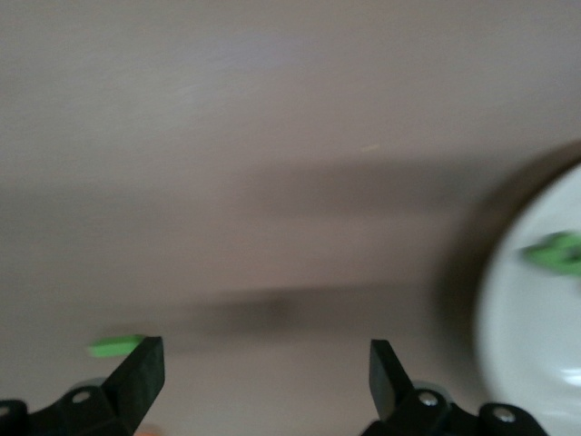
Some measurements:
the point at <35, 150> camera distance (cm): 20.2
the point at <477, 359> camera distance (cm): 22.5
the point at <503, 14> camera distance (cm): 17.7
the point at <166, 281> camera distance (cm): 21.9
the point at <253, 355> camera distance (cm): 23.0
